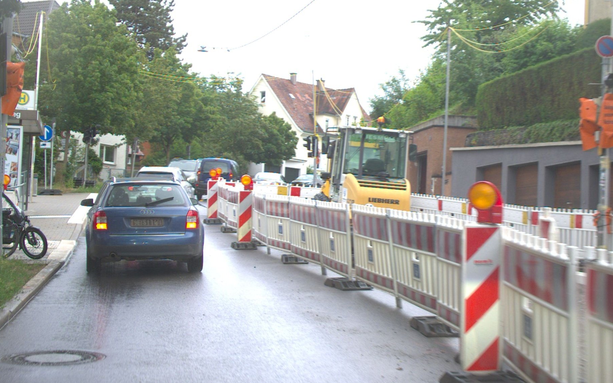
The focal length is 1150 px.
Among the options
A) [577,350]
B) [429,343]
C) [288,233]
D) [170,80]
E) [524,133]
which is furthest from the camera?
[170,80]

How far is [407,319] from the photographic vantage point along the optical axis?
1218cm

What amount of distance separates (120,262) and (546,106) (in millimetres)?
16887

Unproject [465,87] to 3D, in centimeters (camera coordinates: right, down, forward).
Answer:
(558, -362, 4031)

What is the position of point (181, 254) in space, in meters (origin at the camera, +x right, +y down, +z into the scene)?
(-1.76, 0.88, 16.13)

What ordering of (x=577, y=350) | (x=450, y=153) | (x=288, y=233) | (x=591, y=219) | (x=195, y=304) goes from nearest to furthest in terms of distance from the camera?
(x=577, y=350) → (x=195, y=304) → (x=288, y=233) → (x=591, y=219) → (x=450, y=153)

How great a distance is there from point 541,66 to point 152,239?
2128 cm

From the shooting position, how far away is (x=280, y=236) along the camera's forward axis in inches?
829

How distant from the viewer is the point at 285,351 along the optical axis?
9.83m

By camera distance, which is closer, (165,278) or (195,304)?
(195,304)

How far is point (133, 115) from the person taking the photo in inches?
2248

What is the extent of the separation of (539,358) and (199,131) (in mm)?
68827

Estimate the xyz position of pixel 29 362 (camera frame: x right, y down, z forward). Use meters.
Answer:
(-2.23, 1.37, 9.29)

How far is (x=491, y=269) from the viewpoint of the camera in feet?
26.1

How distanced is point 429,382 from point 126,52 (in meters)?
43.1

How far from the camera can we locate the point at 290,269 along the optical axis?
18.1m

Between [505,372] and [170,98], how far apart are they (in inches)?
2261

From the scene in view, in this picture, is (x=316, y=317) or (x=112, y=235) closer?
(x=316, y=317)

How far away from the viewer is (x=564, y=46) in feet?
113

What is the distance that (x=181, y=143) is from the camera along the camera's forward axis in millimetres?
73124

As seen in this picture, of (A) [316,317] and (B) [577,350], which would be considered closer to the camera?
(B) [577,350]

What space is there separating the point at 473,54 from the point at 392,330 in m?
30.0

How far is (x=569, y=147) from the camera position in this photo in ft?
90.2
